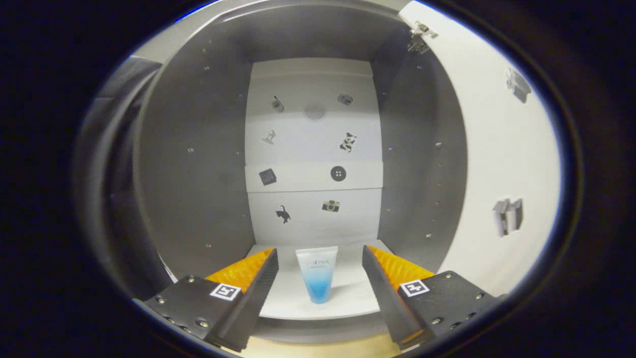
Q1. Can you tell how far pixel (393,126) is from the camera (centimetres)? Format: JSON
A1. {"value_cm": 34.9}

Q2. Depth estimate for the button at (337,173), please. [centimetres] Format: JSON
A2. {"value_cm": 42.2}

Q3. How far is it from pixel (381,160) over to the cat at (282,214) (centimetres)? Format: JSON
A3. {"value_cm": 30.8}

Q4. Give me the range from the camera to the cat at (282,214). [centimetres] Format: JSON
A4. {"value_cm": 41.6}

Q5. Looking at this photo, would you say pixel (361,143) is nearer to the camera than pixel (392,150)? Format: JSON
A5. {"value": false}

Q6. So how far is pixel (308,161) from the button at (337,173) (centimetres)? Format: JSON
A6. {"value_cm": 8.2}

Q7. How far away does pixel (285,71) sit from the point where this was shot (centimetres)? Format: JSON
A7. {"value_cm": 40.2}

Q8. Find the depth of pixel (308,161). [centimetres] Format: JSON
A8. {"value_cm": 41.9}

